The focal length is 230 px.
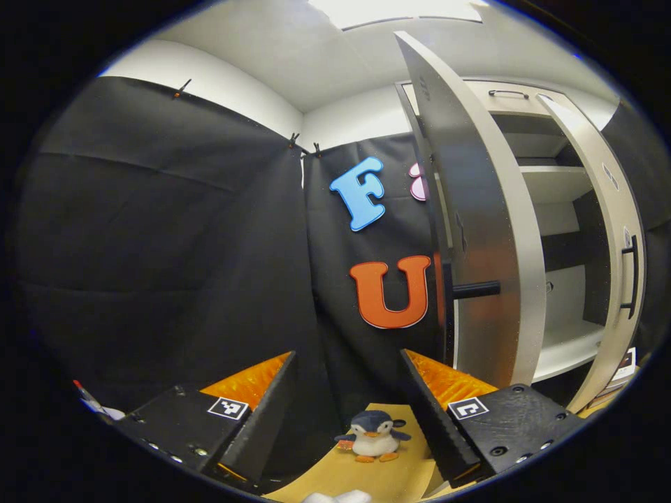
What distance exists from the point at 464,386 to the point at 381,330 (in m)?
0.863

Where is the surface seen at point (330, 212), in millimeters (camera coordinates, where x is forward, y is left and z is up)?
(989, 25, 198)

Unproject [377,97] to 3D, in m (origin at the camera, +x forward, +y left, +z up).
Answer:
(1.225, -0.278, 1.264)

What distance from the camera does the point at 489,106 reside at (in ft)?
0.894

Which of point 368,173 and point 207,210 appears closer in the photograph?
point 207,210

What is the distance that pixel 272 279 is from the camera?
77.7cm

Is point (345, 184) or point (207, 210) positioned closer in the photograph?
point (207, 210)

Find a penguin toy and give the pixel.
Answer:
(371, 436)

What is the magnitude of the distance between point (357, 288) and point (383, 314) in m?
0.170

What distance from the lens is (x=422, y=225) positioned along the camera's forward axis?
84.0 centimetres

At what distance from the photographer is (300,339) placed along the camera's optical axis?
0.840 m

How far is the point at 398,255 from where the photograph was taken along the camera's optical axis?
0.882 metres

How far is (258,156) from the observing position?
2.502ft

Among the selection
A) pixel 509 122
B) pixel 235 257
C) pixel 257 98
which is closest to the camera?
pixel 509 122

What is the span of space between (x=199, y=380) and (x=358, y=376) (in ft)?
2.327

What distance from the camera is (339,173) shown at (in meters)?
0.996

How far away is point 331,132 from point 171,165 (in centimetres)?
117.8

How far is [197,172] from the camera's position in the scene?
1.801ft
